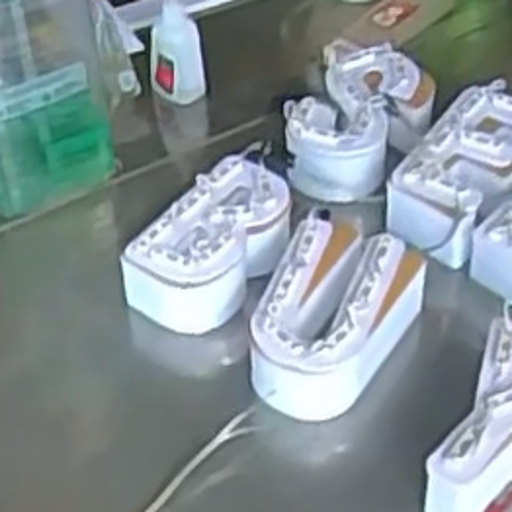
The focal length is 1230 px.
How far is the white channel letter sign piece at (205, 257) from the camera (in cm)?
75.8
